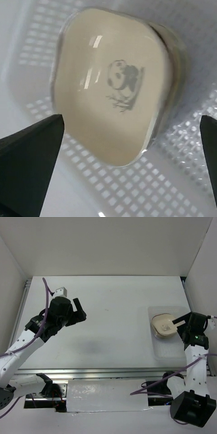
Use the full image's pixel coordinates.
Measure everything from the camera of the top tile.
From where the picture was taken, the cream plate near column 113, row 92 is about 27.5 cm away.
Compared with the jaws, the cream plate near column 113, row 92 is off to the left.
